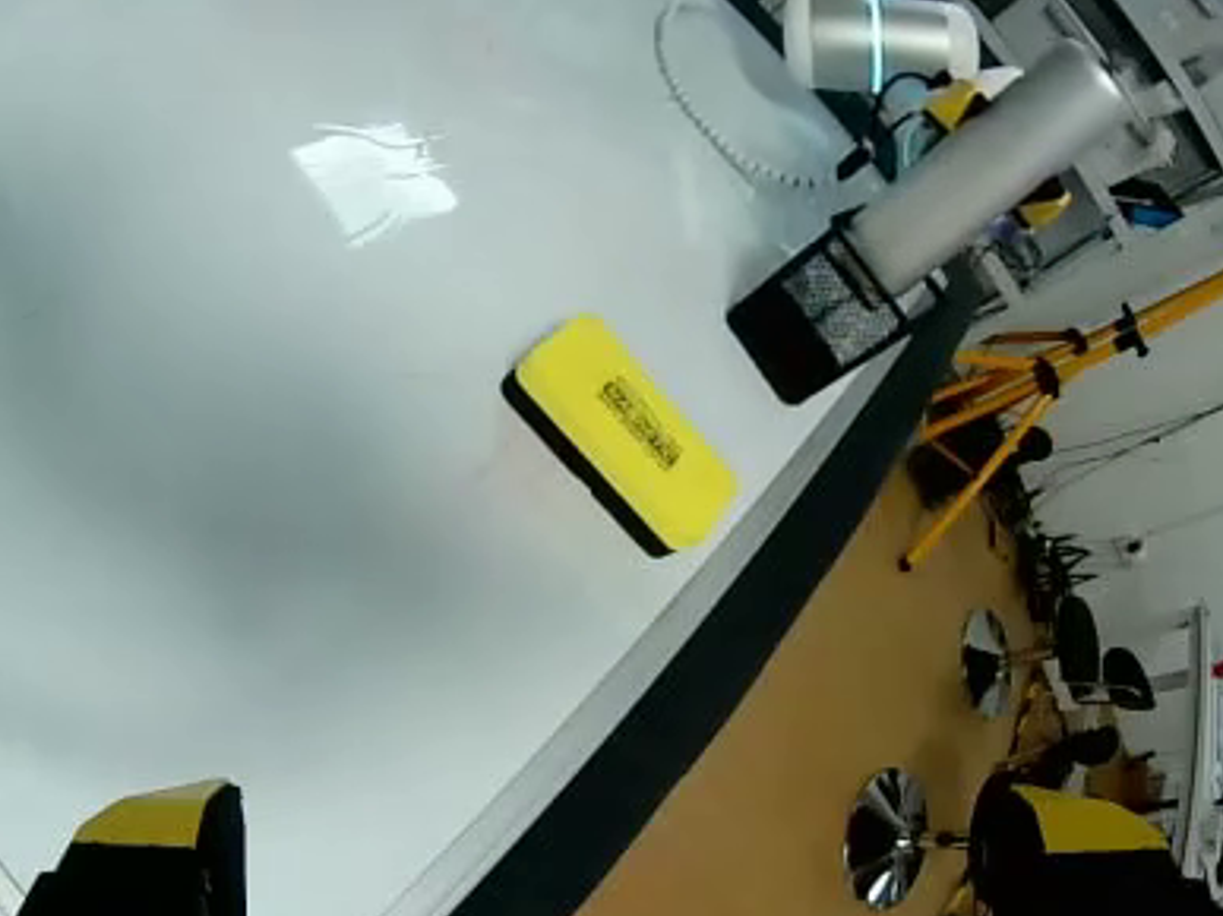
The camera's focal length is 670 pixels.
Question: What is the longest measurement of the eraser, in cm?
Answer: approximately 11.3 centimeters

